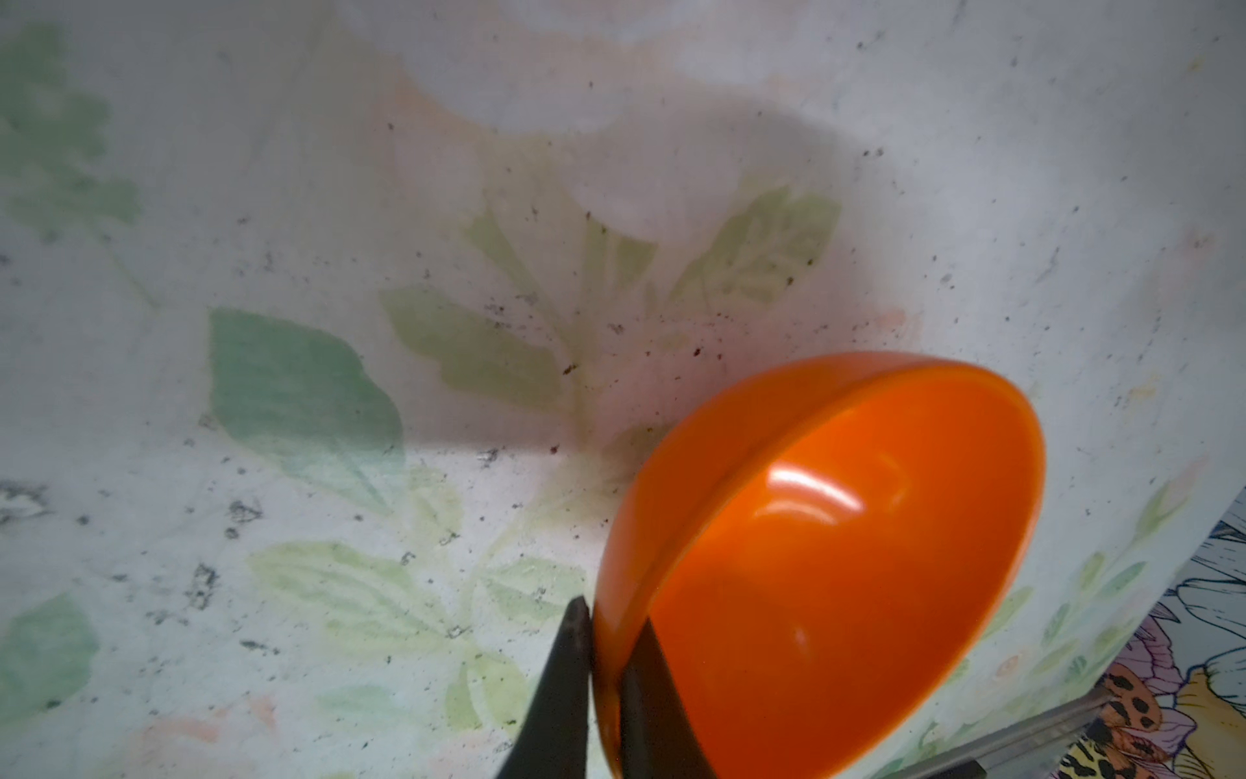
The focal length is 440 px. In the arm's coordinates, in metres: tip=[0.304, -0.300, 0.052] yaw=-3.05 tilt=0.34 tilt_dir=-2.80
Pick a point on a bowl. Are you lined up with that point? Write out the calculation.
Bowl: pixel (842, 573)
Where the gripper would land: (559, 508)
Error right in the image ~ 0.081 m
Error up in the image ~ -0.022 m
Image right, in the arm's axes = (cos(yaw), sin(yaw)) = (cos(-3.05), sin(-3.05)) = (-0.996, -0.091)
Image up, in the arm's axes = (-sin(yaw), cos(yaw)) = (0.091, -0.996)
Move = error right * image right + error up * image up = 0.081 * (-0.996, -0.091) + (-0.022) * (0.091, -0.996) = (-0.083, 0.015) m
Goal = tip + move = (0.304, -0.300) + (-0.083, 0.015) = (0.221, -0.285) m
Distance to move = sqrt((-0.083)**2 + 0.015**2) = 0.084 m
Lined up (within 0.02 m)? 0.084 >= 0.02, so no
